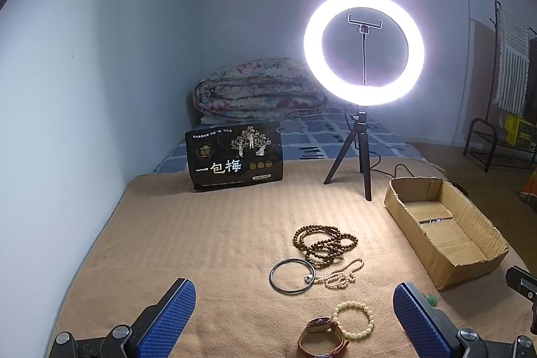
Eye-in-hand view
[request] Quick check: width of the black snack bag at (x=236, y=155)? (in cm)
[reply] I'd estimate 15.2 centimeters.
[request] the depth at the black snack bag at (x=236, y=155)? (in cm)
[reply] I'd say 55.4 centimeters.
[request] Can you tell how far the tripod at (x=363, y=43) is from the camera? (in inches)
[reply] I'd estimate 15.0 inches.
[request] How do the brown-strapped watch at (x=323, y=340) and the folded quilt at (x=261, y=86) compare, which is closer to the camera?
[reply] The closer one is the brown-strapped watch.
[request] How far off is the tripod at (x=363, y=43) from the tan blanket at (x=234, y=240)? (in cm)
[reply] Roughly 47.5 centimeters in a straight line.
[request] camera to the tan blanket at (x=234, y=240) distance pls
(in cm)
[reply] Looks like 43.2 centimeters.
